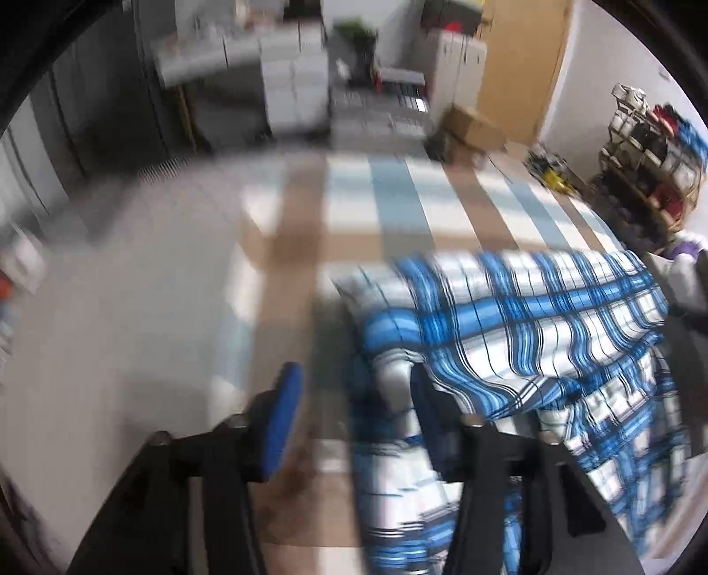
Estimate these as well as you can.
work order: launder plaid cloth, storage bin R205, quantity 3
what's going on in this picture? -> a black two-fingered gripper is reaching over a blue and white plaid cloth in a room with a checkered sheet, a shoe rack and some cluttered furniture.
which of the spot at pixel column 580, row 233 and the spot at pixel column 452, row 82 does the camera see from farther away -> spot at pixel column 452, row 82
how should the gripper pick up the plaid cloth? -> pinch a raised fold and lift gently
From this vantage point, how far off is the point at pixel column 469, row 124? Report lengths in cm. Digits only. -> 102.7
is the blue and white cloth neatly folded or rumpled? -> it's rumpled, lying in a loose heap.
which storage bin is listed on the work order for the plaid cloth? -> bin R205
